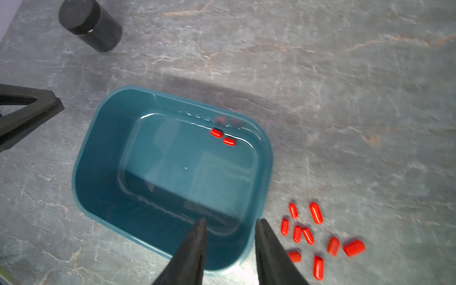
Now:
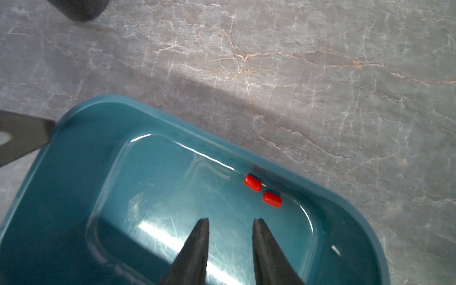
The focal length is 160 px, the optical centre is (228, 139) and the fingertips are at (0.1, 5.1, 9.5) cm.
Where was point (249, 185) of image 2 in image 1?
[214, 135]
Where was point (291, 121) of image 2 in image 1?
[241, 92]
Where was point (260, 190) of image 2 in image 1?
[221, 136]
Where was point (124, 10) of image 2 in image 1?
[131, 40]
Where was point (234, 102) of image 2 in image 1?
[204, 87]
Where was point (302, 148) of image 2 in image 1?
[249, 108]
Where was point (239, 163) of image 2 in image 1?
[207, 121]
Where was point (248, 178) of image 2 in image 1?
[213, 130]
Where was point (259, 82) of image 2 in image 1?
[219, 71]
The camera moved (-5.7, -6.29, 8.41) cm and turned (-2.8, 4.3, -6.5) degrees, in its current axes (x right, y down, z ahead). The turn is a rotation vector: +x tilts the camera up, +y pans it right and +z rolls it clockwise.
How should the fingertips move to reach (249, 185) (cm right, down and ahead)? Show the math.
Same point in image 1: (214, 135)
Lens distortion: small
With the camera's turn undone = (214, 135) rotated by (2.8, -4.3, 6.5) degrees = (203, 125)
Parallax in y = 125 - 185 = -60 px
Pixels from centre = 125 - 139 = -14 px
Depth = (focal length × move down - pixels from centre × move ahead) / parallax = (160 × (-6.29) - (-14) × 8.41) / (-60) = (-1006.4 - (-117.74)) / (-60) = -888.66 / (-60) = 14.8 cm
Right of the camera ≈ 1.9 cm
Down from the camera ≈ 4.0 cm
From the fingertips = (right, down, depth) - fingertips = (1.9, 4.0, 14.8) - (0.1, 5.1, 9.5) = (1.8, -1.1, 5.3) cm
Between the fingers? no
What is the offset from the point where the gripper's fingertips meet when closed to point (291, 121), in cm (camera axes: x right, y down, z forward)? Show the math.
Same point in image 1: (241, 92)
Lens distortion: small
With the camera's turn undone = (241, 92) rotated by (2.8, -4.3, 6.5) degrees = (235, 85)
Parallax in x = 235 - 291 = -56 px
Pixels from centre = 235 - 228 = 7 px
Depth = (focal length × move right - pixels from centre × move ahead) / parallax = (160 × (-5.7) - 7 × 8.41) / (-56) = (-912 - 58.87) / (-56) = -970.87 / (-56) = 17.3 cm
Right of the camera ≈ 6.7 cm
Down from the camera ≈ -1.8 cm
From the fingertips = (right, down, depth) - fingertips = (6.7, -1.8, 17.3) - (0.1, 5.1, 9.5) = (6.6, -6.9, 7.8) cm
Between the fingers? no
